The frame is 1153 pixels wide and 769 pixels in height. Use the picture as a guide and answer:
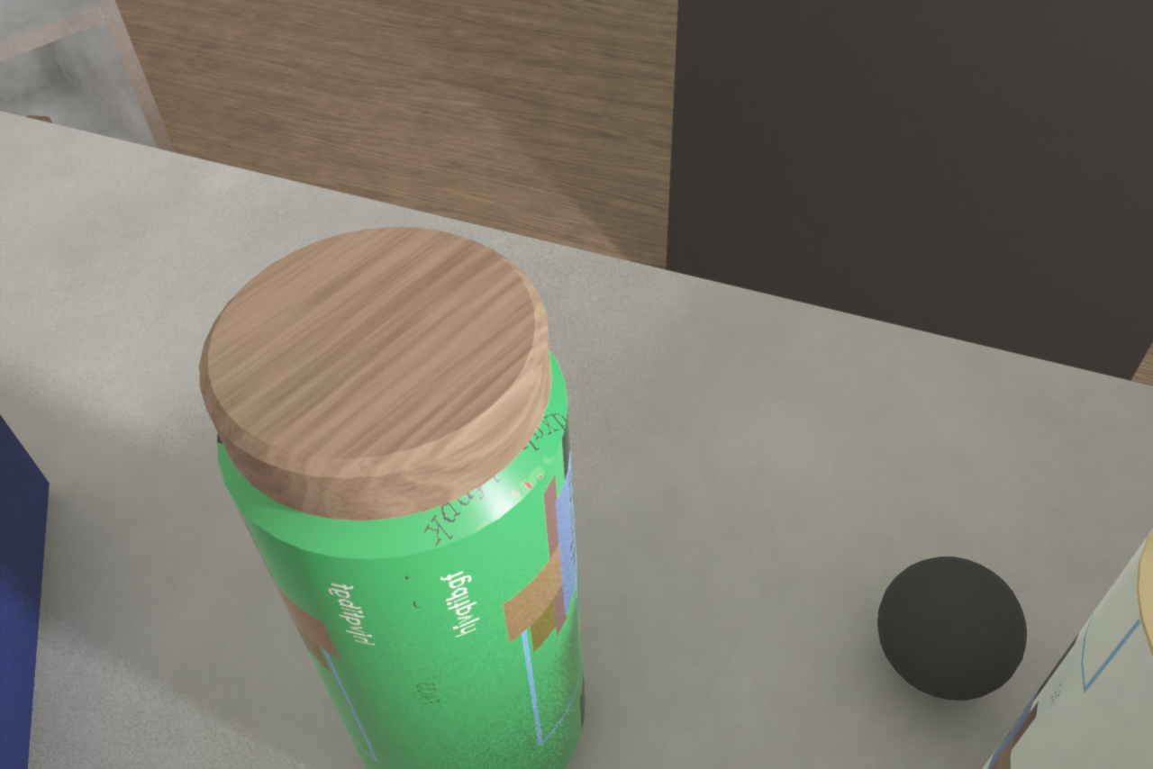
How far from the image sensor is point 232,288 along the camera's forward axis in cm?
39.3

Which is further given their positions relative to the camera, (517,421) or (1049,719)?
(1049,719)

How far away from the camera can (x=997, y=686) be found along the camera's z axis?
254 millimetres

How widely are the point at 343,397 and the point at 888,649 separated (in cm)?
17.4

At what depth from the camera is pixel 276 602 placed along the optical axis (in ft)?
0.98

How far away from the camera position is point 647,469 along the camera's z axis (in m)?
0.33

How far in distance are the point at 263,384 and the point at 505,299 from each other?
4.1 centimetres

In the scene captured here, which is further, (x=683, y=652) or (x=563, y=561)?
(x=683, y=652)

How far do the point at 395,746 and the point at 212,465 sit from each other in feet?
0.51

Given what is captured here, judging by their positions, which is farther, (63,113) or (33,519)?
(63,113)

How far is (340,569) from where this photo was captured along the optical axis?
0.524ft

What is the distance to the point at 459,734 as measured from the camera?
0.684 feet

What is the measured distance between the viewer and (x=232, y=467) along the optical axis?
167mm

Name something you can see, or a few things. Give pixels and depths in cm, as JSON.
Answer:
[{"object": "ball", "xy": [952, 628], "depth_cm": 24.8}]

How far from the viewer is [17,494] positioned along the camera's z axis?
0.30 metres

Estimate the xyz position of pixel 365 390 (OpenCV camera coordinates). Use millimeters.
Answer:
(-33, 1, 154)

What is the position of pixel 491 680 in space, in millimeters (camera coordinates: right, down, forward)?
(-17, 58, 196)

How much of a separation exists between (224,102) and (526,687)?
6.763ft
